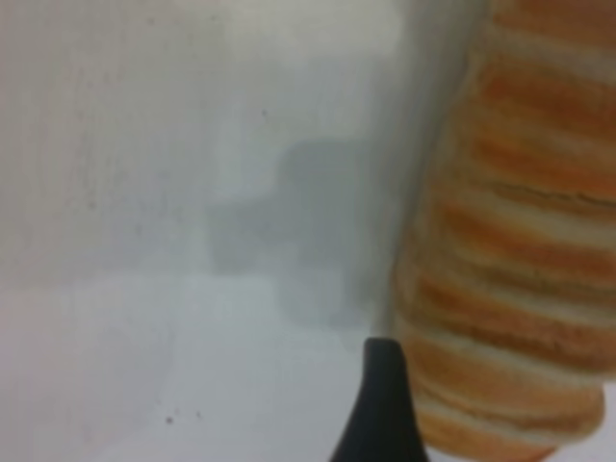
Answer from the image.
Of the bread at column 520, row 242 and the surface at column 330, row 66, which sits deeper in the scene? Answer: the surface at column 330, row 66
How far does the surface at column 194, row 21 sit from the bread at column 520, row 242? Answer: approximately 0.088 metres
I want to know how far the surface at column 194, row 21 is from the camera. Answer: approximately 0.137 metres
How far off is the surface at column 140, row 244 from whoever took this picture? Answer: approximately 0.159 metres
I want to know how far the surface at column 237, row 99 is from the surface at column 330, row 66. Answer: approximately 0.024 metres
